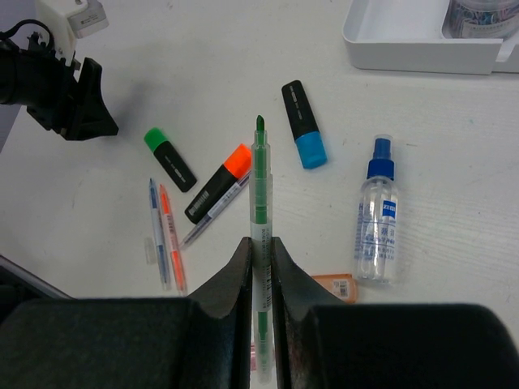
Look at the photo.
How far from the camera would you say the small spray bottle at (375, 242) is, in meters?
Approximately 0.260 m

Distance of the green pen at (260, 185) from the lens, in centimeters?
Approximately 13.1 cm

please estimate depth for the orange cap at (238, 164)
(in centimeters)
Approximately 34.8 cm

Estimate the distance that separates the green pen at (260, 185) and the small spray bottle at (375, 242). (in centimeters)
Approximately 16.3 cm

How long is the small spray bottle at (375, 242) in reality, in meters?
Approximately 0.129 m

